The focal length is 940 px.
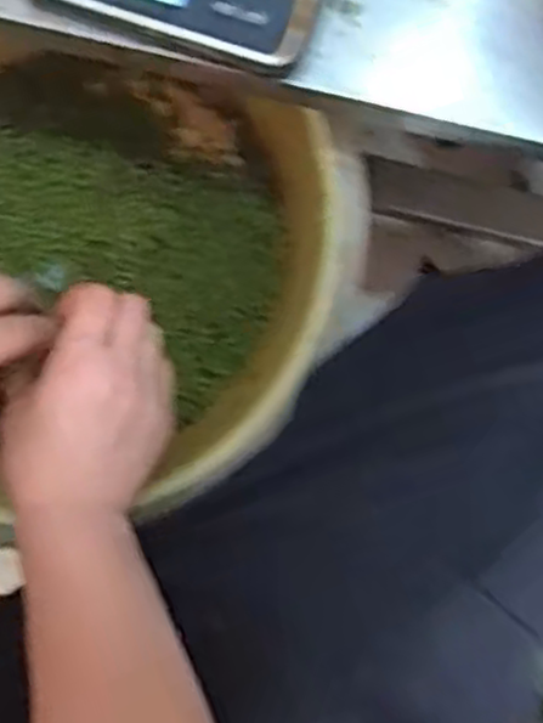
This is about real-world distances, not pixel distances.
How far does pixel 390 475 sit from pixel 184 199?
29.0cm

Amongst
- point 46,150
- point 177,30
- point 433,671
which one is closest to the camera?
point 433,671

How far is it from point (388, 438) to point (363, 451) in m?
0.013

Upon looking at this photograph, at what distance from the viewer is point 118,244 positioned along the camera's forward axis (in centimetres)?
62.2

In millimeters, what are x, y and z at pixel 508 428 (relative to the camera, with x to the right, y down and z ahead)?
(102, 27, 412)

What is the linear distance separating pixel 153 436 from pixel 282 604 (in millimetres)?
134

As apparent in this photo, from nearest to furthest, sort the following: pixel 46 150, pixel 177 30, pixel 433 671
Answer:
1. pixel 433 671
2. pixel 177 30
3. pixel 46 150

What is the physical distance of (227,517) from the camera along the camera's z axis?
45.7cm

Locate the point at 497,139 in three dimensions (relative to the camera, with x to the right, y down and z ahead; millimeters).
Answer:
(113, -112, 460)

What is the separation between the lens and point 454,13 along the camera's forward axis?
463 mm

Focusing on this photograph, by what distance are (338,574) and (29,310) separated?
22.4 cm

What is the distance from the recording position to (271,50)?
0.442m

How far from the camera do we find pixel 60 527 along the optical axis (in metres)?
0.456

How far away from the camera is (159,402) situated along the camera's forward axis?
1.764 feet

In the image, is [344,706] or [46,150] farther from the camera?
[46,150]

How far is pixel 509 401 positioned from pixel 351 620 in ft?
0.379

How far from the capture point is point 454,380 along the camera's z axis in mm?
432

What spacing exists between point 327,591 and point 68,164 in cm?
36.6

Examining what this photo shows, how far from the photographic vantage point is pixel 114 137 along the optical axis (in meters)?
0.662

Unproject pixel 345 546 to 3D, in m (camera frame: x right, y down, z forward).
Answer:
(0.032, 0.079, 0.428)

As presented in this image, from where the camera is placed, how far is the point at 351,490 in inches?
17.01

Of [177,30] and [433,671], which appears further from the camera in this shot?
[177,30]
